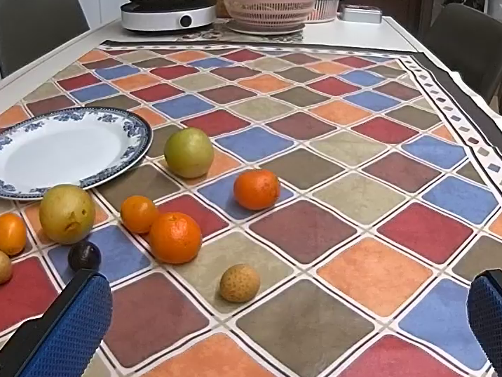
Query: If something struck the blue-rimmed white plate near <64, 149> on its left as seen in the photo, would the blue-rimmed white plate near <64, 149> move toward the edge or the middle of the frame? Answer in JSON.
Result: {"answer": "the middle"}
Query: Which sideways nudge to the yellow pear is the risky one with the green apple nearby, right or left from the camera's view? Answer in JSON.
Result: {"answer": "right"}
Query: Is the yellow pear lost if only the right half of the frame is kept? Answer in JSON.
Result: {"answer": "yes"}
